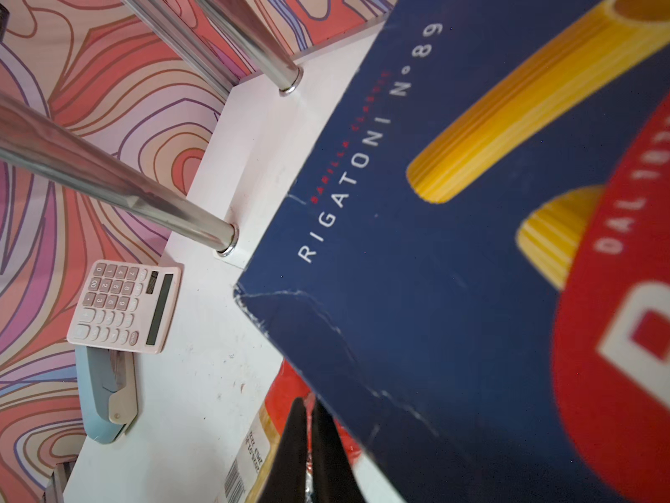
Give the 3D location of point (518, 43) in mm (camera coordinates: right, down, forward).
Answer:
(51, -55, 86)

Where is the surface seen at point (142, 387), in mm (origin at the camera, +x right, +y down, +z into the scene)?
(-269, 177, 365)

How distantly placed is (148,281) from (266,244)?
392 mm

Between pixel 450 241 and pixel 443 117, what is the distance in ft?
0.132

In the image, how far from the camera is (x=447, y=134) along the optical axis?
3.48 inches

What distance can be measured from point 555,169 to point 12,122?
0.236m

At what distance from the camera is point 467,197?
78mm

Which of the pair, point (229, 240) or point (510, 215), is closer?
point (510, 215)

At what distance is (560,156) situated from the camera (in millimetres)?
69

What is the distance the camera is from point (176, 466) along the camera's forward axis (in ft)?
0.919

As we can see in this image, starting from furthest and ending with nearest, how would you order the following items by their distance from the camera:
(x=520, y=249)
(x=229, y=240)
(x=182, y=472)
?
(x=182, y=472), (x=229, y=240), (x=520, y=249)

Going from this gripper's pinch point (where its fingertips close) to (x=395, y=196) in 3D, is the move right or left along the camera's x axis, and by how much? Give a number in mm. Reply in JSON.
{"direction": "right", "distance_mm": 30}

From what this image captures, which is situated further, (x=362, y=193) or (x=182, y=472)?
(x=182, y=472)

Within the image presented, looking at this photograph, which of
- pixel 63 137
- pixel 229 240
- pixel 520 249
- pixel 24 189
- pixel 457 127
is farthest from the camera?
pixel 24 189

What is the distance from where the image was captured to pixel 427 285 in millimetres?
73

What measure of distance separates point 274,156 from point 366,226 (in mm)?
188

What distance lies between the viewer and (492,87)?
0.085 m

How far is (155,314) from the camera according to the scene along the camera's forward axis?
1.248 ft

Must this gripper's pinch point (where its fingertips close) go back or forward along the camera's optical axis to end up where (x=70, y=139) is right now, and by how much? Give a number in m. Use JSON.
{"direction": "forward", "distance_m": 0.060}

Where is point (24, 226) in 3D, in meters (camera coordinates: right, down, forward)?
(-0.461, -0.034, 0.369)

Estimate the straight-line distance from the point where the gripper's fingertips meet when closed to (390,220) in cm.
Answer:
6.6

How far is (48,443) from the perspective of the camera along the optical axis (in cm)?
42.0

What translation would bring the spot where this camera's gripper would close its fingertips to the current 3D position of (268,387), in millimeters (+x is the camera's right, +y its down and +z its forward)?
(-50, 66, 157)

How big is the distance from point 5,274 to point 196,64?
45.5 centimetres

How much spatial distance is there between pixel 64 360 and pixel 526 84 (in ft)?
2.123

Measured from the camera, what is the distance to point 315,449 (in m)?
0.072

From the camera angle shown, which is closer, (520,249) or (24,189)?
(520,249)
